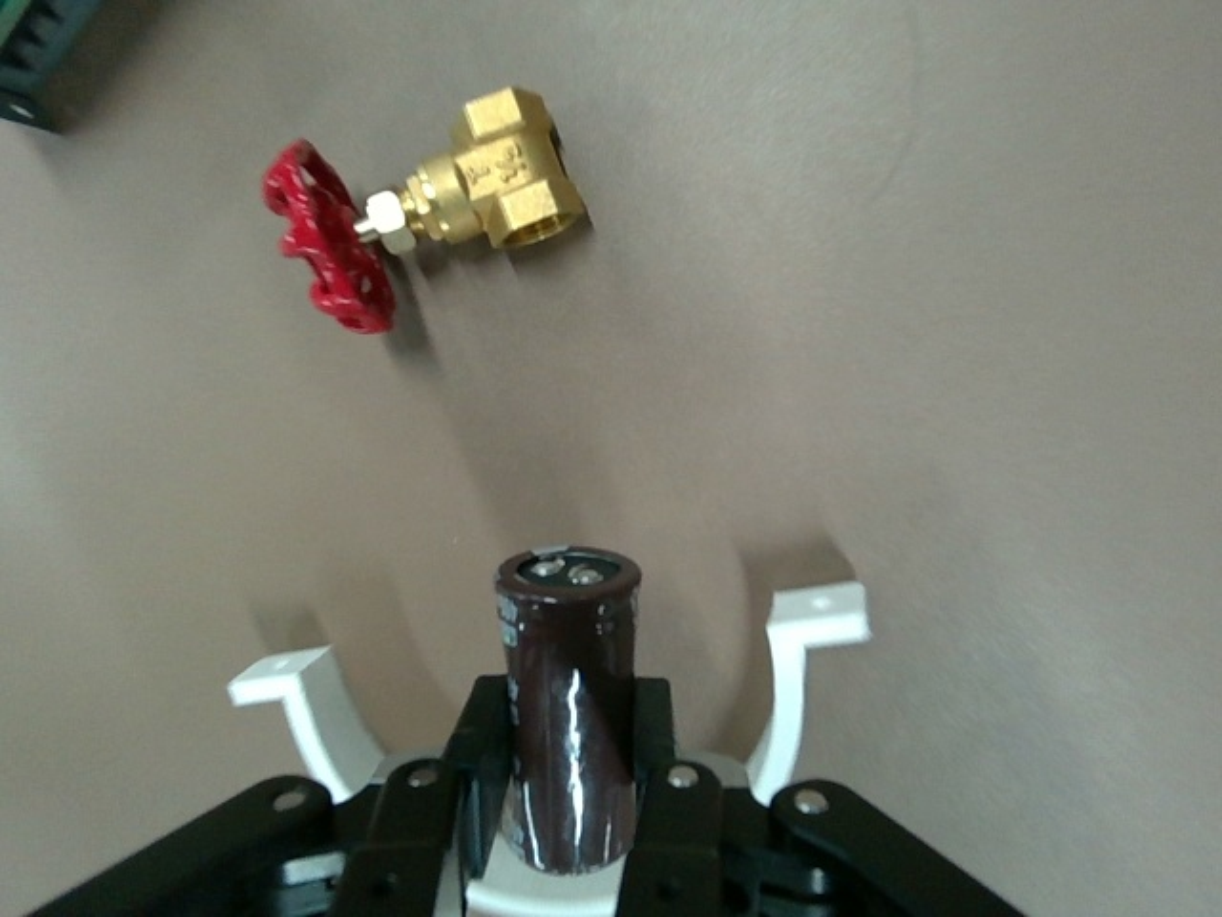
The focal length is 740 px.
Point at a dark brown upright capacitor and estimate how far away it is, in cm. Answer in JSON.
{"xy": [569, 631], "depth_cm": 13.7}
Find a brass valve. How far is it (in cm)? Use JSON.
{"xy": [430, 201], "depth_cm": 19.3}
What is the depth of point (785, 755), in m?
0.202
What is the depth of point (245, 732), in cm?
27.1
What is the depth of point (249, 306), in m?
0.238
